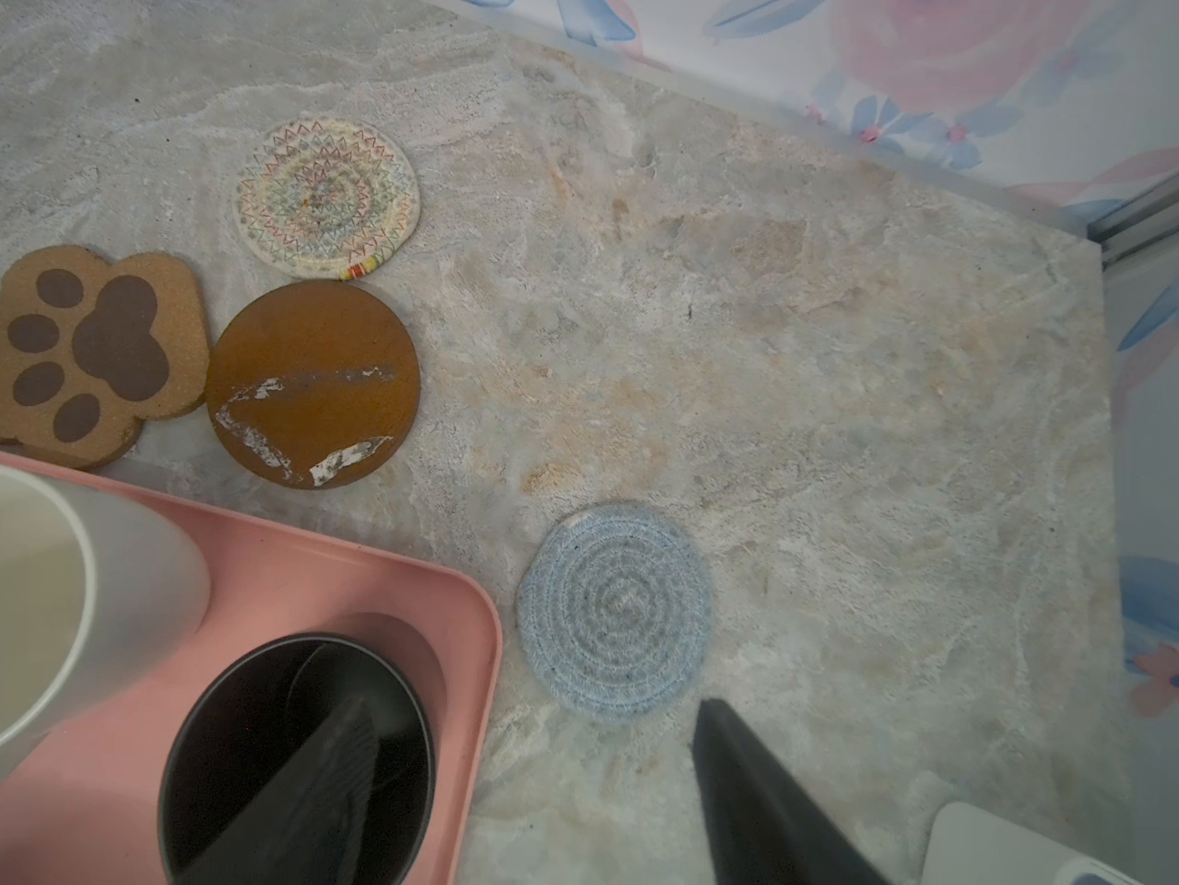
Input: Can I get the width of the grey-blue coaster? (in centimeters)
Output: 10.6 cm
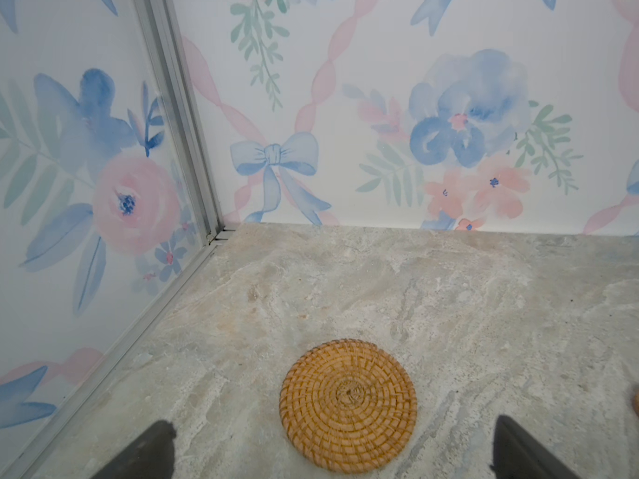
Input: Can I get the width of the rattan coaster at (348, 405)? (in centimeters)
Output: 10.2 cm
